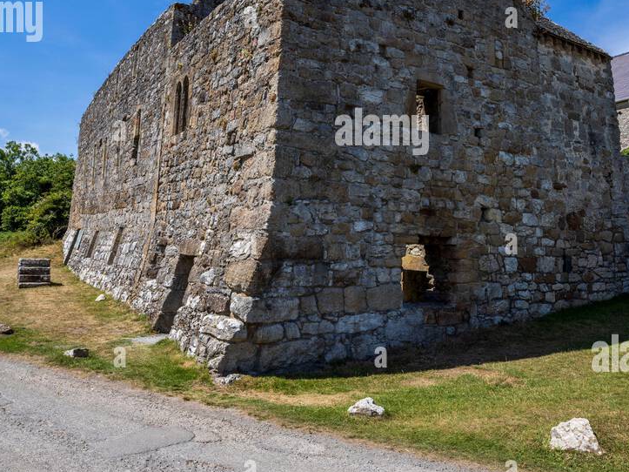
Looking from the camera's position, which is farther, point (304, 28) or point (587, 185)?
point (587, 185)

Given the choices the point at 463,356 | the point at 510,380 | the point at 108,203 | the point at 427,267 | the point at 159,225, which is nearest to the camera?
the point at 510,380

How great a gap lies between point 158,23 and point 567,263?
1332cm

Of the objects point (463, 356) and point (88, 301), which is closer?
point (463, 356)

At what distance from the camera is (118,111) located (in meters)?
20.3

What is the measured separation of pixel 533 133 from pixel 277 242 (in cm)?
672

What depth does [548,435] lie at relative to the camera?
561 centimetres

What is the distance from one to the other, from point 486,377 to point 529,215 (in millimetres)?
4531

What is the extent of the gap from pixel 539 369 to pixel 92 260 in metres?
15.9

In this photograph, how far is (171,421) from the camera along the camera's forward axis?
21.4ft

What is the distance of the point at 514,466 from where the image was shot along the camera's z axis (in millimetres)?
4946

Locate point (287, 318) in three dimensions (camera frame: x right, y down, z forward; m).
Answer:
(-0.37, 1.22, 8.40)

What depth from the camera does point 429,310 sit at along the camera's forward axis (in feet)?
32.1

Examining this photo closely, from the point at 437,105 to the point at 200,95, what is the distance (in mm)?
5244

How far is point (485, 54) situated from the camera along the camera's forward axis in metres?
10.8

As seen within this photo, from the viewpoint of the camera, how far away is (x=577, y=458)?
5067mm

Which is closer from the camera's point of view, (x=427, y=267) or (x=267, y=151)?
(x=267, y=151)

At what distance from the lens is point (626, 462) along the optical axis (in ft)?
16.2

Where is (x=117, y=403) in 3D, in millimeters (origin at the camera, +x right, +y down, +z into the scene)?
(-2391, 2034, 7273)

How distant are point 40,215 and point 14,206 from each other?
348 inches

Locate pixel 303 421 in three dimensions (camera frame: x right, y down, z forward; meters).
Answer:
(-0.09, 2.10, 6.49)

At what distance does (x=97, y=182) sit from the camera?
883 inches

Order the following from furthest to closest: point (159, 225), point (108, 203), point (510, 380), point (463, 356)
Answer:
1. point (108, 203)
2. point (159, 225)
3. point (463, 356)
4. point (510, 380)
